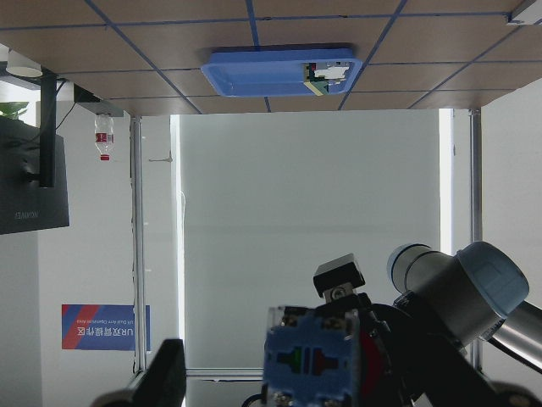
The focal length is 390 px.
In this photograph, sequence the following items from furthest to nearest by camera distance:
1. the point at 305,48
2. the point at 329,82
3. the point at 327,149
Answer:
1. the point at 327,149
2. the point at 329,82
3. the point at 305,48

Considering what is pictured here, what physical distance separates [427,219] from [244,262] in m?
1.204

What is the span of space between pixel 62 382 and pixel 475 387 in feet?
10.270

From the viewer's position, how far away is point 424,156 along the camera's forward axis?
250.0 cm

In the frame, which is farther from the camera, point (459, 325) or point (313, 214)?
point (313, 214)

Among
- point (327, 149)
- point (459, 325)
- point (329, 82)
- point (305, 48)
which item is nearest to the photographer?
point (459, 325)

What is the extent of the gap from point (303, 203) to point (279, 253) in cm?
35.3

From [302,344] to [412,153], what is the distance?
252.6 cm

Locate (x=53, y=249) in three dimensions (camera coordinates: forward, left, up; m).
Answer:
(2.617, 1.457, -0.307)

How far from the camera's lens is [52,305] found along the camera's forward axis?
8.594 feet

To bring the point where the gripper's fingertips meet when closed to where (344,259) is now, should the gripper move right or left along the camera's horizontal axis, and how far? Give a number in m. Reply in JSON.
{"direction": "right", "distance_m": 0.039}

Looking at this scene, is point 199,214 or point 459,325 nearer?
point 459,325

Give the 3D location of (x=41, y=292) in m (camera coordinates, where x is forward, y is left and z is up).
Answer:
(2.621, 1.541, -0.590)

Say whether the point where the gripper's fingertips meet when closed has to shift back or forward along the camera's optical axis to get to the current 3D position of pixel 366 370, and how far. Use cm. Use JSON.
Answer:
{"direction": "forward", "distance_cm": 5.6}

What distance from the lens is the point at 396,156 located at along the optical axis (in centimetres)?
250.8

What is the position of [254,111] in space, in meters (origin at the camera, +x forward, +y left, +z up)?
(1.347, 0.063, 0.315)

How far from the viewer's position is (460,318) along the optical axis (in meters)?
0.384

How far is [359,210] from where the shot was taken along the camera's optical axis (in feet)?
8.288

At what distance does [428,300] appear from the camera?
39.7 cm

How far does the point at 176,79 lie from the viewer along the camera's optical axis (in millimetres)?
972

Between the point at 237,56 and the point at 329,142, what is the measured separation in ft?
5.855

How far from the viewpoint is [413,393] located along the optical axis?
10.98 inches

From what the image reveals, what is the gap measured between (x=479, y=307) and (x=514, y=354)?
0.685ft

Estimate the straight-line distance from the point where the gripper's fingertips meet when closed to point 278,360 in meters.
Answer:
0.012

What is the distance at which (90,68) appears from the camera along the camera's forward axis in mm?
886

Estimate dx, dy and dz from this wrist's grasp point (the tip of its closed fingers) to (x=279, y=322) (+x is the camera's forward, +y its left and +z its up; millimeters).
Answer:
(5, 9, 8)
